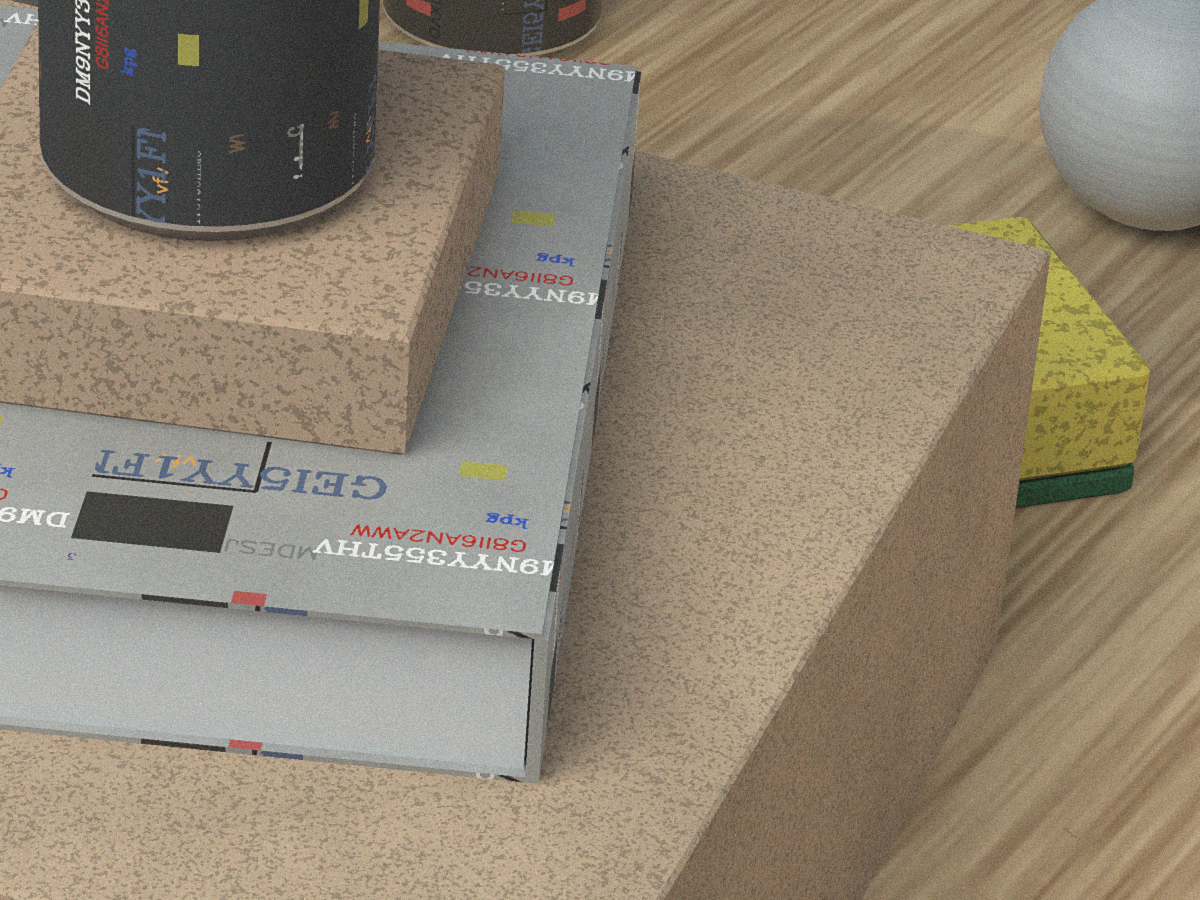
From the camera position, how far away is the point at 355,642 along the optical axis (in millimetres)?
619

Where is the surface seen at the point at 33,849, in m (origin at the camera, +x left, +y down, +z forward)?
(0.081, 0.057, 0.608)

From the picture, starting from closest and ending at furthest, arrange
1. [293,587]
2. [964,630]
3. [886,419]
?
[293,587], [886,419], [964,630]

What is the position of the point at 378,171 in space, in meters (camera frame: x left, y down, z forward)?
(0.036, -0.045, 0.680)

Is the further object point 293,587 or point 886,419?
point 886,419

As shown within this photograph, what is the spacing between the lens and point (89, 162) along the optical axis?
65.3cm

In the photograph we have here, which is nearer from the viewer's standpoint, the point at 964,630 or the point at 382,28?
the point at 964,630

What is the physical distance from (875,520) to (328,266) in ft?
0.339

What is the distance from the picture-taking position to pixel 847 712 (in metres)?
0.700

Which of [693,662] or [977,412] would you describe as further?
[977,412]

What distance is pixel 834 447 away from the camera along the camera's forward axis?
71.0 cm

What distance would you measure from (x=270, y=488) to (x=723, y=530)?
0.278 ft

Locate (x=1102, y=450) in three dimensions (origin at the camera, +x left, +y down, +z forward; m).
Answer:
(-0.102, 0.000, 0.861)

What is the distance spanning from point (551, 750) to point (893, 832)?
0.479ft

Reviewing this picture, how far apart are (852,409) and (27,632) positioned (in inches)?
6.45

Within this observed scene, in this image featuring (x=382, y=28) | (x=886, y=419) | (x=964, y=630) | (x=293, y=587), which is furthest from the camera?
(x=382, y=28)

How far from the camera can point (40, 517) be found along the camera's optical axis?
630mm

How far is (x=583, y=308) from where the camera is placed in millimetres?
690

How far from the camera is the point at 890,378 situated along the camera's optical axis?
730mm

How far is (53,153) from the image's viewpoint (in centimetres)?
66.1

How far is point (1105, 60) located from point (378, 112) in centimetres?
27.9

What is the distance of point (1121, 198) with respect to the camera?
940 mm

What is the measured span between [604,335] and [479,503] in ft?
0.256
